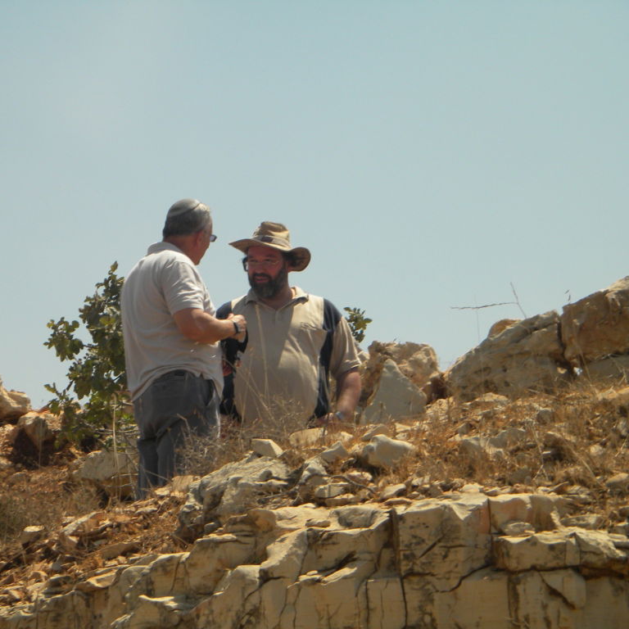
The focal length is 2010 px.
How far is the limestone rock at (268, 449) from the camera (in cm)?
740.0
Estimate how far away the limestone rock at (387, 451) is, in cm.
730.0
